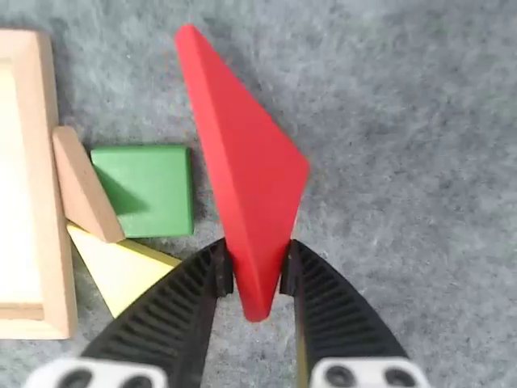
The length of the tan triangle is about 4.4 centimetres.
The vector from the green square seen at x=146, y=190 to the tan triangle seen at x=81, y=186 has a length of 2.2 centimetres.
